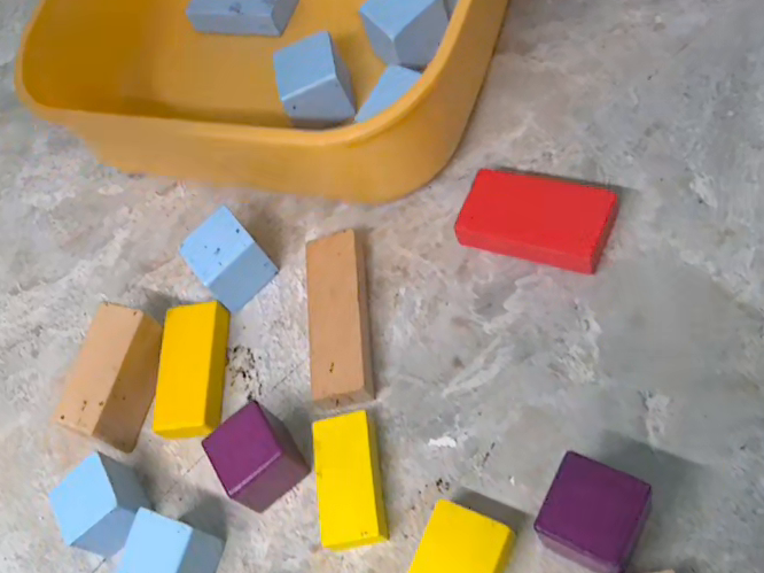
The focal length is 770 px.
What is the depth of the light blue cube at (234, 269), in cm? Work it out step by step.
Actual size ≈ 4.0 cm
Endpoints: (199, 227), (256, 294)
Size in pixels = √((256 - 199)² + (294 - 227)²) = 88 px
Depth = focal length × actual size / size in pixels = 770 × 4.0 / 88 = 35.0 cm
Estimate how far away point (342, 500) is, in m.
0.311
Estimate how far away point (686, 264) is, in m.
0.303
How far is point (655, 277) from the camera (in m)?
0.306
